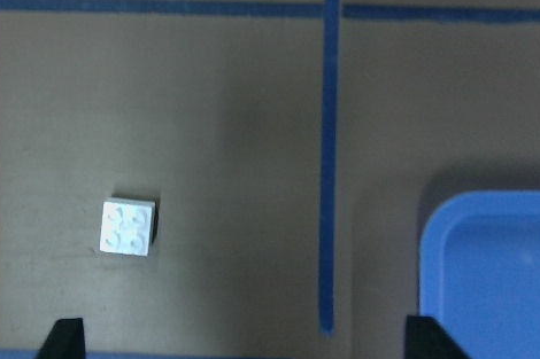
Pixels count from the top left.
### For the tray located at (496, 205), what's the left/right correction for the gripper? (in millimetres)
164 millimetres right

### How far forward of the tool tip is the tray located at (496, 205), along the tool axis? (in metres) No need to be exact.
roughly 0.17 metres

